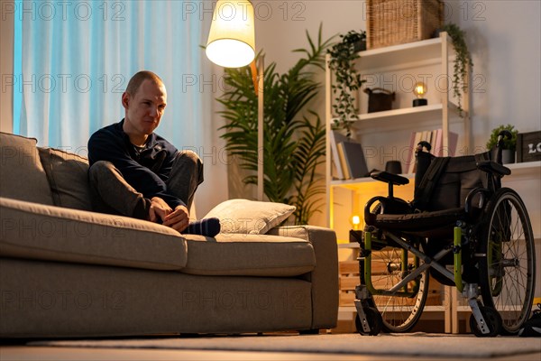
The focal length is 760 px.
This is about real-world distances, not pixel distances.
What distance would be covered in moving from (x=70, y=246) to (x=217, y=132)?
270 centimetres

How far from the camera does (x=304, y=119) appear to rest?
485cm

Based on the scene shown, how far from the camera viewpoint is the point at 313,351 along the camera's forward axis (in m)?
1.53

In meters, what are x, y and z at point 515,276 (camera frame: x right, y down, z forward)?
(1.21, 0.48, 3.78)

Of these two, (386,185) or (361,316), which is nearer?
(361,316)

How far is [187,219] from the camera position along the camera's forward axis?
265 centimetres

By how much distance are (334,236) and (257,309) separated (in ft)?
1.95

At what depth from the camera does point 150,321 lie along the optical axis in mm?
2412

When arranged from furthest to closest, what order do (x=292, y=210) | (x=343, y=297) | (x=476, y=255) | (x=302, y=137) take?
(x=302, y=137), (x=343, y=297), (x=292, y=210), (x=476, y=255)

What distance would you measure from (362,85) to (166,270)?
252 centimetres

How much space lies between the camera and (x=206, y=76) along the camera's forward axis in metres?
4.75

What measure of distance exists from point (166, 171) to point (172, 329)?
74 cm

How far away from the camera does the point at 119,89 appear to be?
414cm

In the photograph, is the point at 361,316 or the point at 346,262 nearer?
the point at 361,316

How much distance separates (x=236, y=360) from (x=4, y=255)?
1016 mm

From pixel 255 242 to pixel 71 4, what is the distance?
1.89m

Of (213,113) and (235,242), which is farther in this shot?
(213,113)

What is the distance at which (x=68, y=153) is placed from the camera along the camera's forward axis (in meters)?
3.02

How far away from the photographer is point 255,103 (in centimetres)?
475

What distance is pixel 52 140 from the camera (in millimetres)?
3766

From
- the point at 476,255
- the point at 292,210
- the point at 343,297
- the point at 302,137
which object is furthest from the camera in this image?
the point at 302,137

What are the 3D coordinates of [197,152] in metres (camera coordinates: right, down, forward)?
(-0.44, -0.17, 4.61)

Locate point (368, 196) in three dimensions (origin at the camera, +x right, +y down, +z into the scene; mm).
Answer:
(585, 94, 4562)
